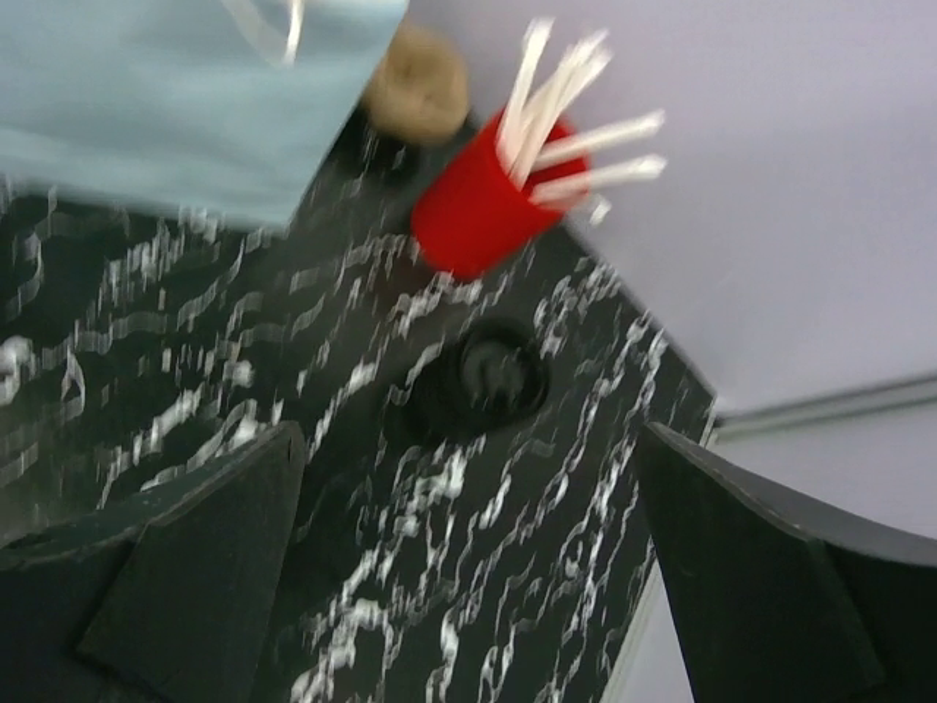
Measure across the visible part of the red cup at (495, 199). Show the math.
Real span ≈ 10.0 cm
Endpoints: (454, 161), (534, 236)
Span in pixels = √((534 − 454)² + (236 − 161)²) = 110 px
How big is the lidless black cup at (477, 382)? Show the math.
Real span ≈ 13.6 cm
Endpoints: (405, 417), (539, 353)
Span in pixels = √((539 − 405)² + (417 − 353)²) = 148 px
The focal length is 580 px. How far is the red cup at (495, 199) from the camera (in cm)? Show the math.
Depth = focal length × real span ÷ span in pixels = 580 × 10.0 ÷ 110 = 52.7 cm
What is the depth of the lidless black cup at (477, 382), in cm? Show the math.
Depth = focal length × real span ÷ span in pixels = 580 × 13.6 ÷ 148 = 53.3 cm
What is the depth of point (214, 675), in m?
0.097
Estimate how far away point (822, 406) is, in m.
0.691
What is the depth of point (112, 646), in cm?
7.0
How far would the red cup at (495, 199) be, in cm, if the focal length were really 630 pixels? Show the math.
Depth = focal length × real span ÷ span in pixels = 630 × 10.0 ÷ 110 = 57.3 cm
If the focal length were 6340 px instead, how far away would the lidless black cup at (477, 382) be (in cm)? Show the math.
Depth = focal length × real span ÷ span in pixels = 6340 × 13.6 ÷ 148 = 582.6 cm
